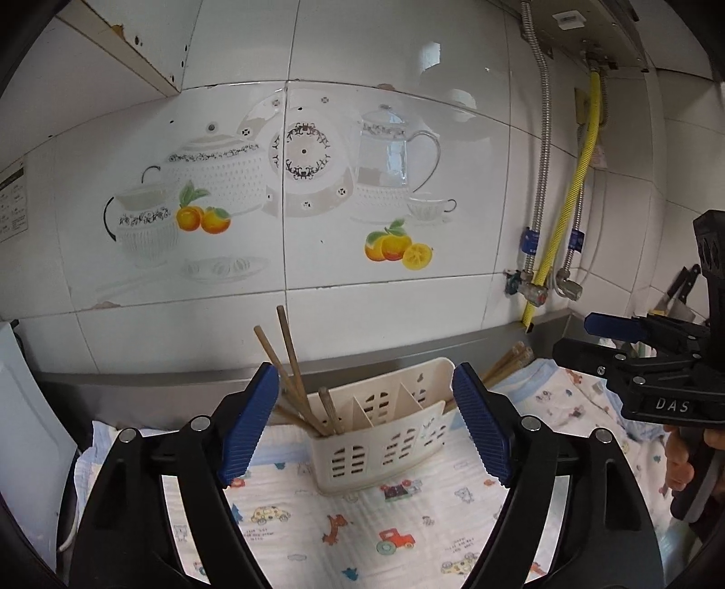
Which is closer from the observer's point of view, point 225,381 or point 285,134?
point 285,134

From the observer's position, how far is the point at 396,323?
40.7 centimetres

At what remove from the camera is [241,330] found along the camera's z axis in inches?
13.05

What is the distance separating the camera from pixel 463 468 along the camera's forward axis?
1.074 ft

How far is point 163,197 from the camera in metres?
0.24

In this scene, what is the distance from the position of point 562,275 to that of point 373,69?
1.627 feet

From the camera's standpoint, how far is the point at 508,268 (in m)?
0.45

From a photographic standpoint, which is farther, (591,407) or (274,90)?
(591,407)

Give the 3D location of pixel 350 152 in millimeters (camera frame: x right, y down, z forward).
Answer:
(-18, -161, 292)

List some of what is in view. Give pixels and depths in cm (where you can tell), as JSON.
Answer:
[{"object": "printed cloth", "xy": [363, 534]}, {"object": "caddy", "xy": [385, 446], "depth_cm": 27.0}]

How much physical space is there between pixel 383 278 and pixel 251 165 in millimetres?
219

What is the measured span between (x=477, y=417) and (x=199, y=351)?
1.157 feet

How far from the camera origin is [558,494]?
0.823 ft

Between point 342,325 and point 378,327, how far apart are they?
0.177ft

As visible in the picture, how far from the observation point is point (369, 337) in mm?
401

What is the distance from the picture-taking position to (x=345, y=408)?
0.992 feet

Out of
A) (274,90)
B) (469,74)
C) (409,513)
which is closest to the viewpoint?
(274,90)

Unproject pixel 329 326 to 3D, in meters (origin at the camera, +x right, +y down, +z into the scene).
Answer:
(-0.048, 0.045, 0.372)
